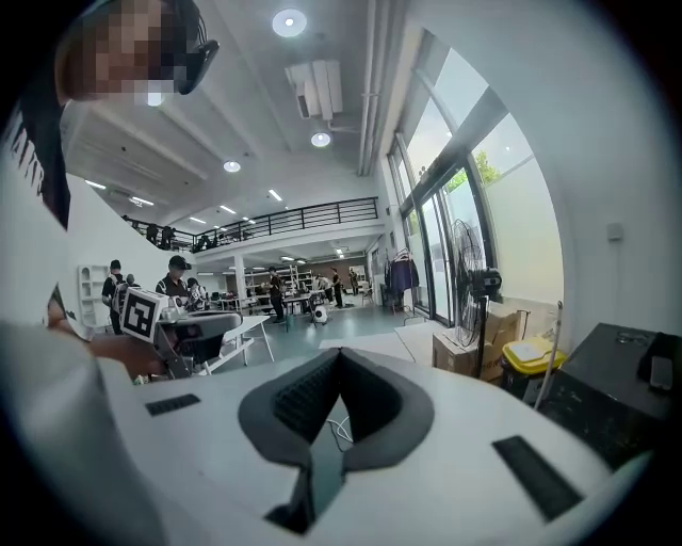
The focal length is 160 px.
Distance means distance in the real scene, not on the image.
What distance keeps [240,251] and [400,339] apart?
5566mm

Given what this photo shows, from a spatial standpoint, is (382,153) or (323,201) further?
(323,201)

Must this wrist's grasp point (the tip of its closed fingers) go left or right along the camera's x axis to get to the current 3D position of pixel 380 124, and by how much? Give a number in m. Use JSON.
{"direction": "right", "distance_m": 1.000}

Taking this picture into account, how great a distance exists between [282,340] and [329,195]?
4694mm

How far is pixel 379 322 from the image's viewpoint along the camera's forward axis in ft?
11.070

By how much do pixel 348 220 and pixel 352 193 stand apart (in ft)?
3.273

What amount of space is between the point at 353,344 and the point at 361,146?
4.958m

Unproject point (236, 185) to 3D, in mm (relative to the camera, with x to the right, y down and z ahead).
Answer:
(-3765, -3134, 4869)

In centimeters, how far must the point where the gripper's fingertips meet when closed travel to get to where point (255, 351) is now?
308.2

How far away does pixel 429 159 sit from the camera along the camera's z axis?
7.349ft

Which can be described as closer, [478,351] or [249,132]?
[478,351]

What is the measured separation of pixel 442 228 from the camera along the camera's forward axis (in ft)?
7.544

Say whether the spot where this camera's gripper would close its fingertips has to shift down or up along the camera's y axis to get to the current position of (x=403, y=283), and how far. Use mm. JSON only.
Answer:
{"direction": "down", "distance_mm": 211}

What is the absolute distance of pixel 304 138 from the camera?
4.014 metres

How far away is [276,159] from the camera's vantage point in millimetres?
4649

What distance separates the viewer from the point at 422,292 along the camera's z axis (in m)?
3.653

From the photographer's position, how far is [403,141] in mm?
2988

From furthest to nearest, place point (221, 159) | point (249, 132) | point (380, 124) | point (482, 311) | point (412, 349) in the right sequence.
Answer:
point (221, 159)
point (249, 132)
point (380, 124)
point (412, 349)
point (482, 311)

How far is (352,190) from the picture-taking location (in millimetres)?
5218

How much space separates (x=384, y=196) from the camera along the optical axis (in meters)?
4.350

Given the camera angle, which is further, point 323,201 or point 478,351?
point 323,201

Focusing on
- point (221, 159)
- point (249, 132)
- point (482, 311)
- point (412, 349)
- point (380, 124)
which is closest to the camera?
point (482, 311)

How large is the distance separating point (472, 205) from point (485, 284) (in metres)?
1.497

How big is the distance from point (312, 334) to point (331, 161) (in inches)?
209.16

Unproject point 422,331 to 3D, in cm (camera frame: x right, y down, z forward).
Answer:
(144.3, 104.6, 251.0)

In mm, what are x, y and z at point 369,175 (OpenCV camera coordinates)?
(1071, -3411, 5205)

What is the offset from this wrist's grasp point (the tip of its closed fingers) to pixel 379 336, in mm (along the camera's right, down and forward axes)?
(721, 1101, 2557)
